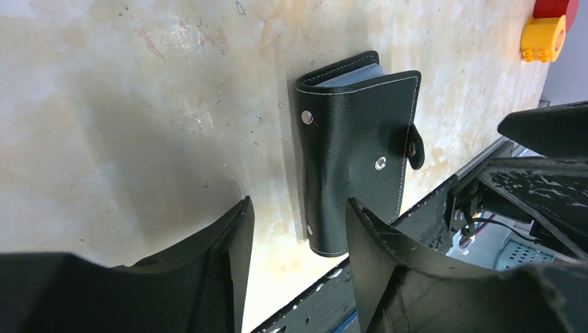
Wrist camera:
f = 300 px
Q1. I'd like to know the distance between the spot at pixel (x=364, y=191) and the spot at pixel (x=210, y=16). (in m)
A1. Roughly 0.124 meters in a straight line.

Q2. is the spot at pixel (x=405, y=161) nearer to camera compared to the spot at pixel (x=484, y=69)
(yes/no)
A2. yes

Q3. Say the depth of the spot at pixel (x=59, y=86). (in m)
A3. 0.090 meters, roughly.

Q4. Compared with the spot at pixel (x=274, y=275), is the spot at pixel (x=210, y=16) closer to the camera? (yes/no)
A4. yes

Q5. Which is at a greater distance from the camera, the spot at pixel (x=197, y=229) or the spot at pixel (x=364, y=191)?
A5. The spot at pixel (x=364, y=191) is farther.

